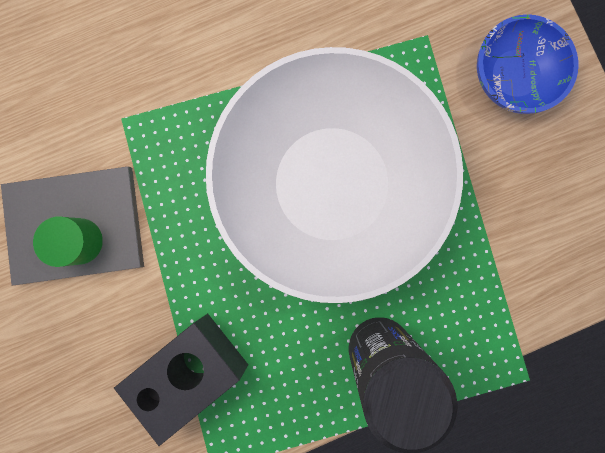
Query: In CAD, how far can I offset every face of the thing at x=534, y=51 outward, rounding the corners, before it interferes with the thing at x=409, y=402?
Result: 200 mm
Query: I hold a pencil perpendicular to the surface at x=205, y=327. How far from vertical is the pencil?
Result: 90 degrees
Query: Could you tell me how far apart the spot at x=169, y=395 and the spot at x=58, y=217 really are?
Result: 163 mm
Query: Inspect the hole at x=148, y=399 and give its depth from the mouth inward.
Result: 22 mm
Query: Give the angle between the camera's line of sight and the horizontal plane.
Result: 87 degrees
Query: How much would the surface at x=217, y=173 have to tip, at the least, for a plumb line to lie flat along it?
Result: 19 degrees
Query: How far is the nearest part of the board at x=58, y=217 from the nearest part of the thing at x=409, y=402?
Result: 188 mm
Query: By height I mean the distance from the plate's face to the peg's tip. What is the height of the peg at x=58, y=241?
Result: 31 mm
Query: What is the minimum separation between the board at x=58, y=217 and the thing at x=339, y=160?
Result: 93 mm
